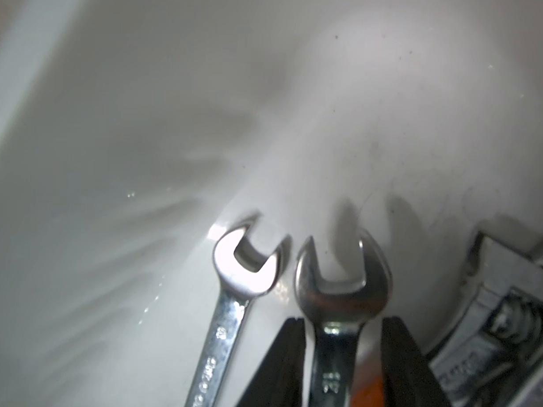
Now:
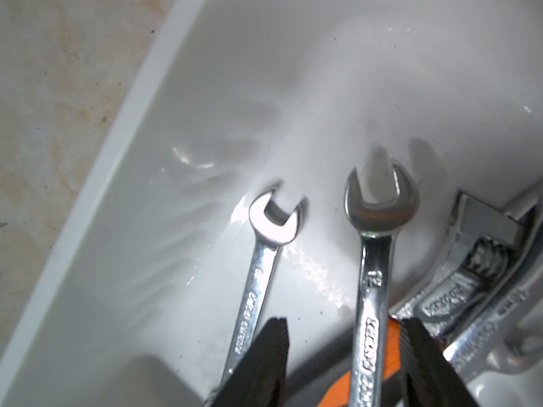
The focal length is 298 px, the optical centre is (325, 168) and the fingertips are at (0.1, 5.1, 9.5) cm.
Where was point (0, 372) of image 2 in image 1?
out of view
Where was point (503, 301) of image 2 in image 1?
[540, 379]
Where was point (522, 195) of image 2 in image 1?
out of view
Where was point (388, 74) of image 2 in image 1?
[400, 87]
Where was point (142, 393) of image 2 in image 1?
out of view
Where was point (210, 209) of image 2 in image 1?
[159, 247]
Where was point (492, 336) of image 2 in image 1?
out of view
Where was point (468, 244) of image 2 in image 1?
[490, 301]
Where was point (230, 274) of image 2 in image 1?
[183, 329]
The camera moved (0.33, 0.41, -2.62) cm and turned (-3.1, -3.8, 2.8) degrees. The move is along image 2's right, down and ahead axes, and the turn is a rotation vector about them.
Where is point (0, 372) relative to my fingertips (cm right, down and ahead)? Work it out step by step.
Same point in image 1: out of view, so can't triangulate
Depth by eye ~ 8.9 cm
Right of the camera ~ -9.7 cm
Down from the camera ~ 5.7 cm
From the fingertips = (right, down, depth) - fingertips = (-9.7, 5.7, 8.9) - (0.1, 5.1, 9.5) = (-9.8, 0.6, -0.6) cm
Is that point where the fingertips would close? no
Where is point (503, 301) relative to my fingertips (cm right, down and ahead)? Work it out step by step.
Same point in image 1: (540, 379)
Lens distortion: small
With the camera's turn undone = (540, 379) rotated by (3.1, 3.8, -2.8) degrees = (573, 355)
Parallax in x = 573 - 503 = 70 px
Pixels from centre = 573 - 325 = 248 px
Depth = (focal length * move right - pixels from centre * move ahead) / parallax = (298 * 0.33 - 248 * (-2.62)) / 70 = (98.34 - (-649.76)) / 70 = 748.1 / 70 = 10.7 cm
Right of the camera ~ 6.4 cm
Down from the camera ~ 4.5 cm
From the fingertips = (right, down, depth) - fingertips = (6.4, 4.5, 10.7) - (0.1, 5.1, 9.5) = (6.3, -0.6, 1.2) cm
Is that point where the fingertips would close? no
